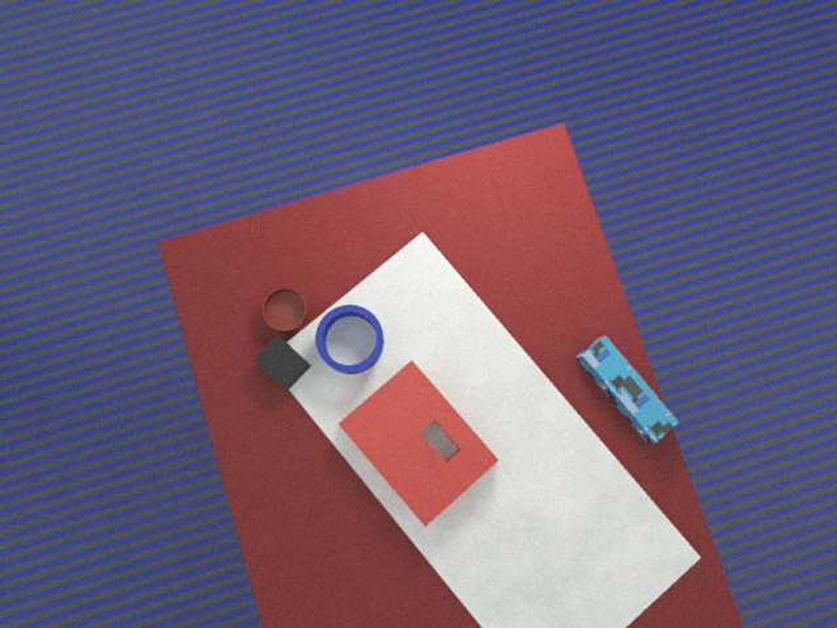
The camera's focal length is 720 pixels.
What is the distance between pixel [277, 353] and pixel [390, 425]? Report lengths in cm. 19
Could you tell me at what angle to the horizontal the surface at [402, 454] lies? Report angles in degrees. 0
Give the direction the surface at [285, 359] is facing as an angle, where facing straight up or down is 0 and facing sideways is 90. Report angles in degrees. 0
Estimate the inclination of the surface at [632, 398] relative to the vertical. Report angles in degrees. 90
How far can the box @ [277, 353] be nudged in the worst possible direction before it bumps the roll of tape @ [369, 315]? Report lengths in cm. 2
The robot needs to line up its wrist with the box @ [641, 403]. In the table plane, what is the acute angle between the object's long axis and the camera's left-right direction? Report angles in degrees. 51
